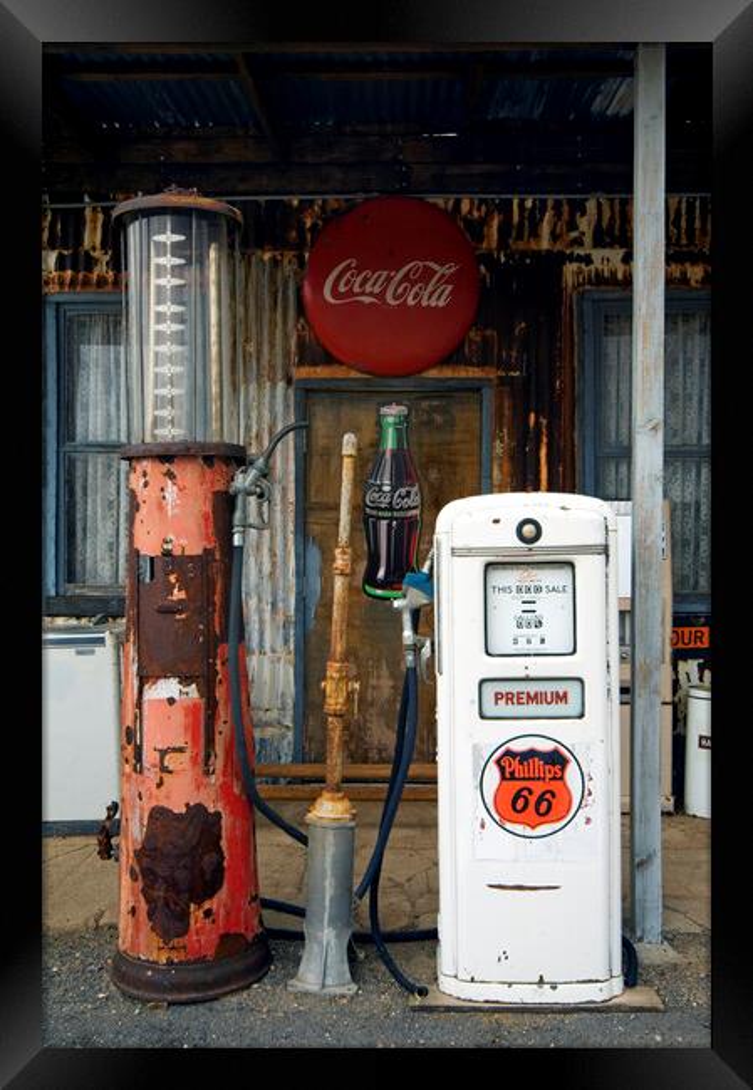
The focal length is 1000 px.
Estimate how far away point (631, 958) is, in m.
3.743
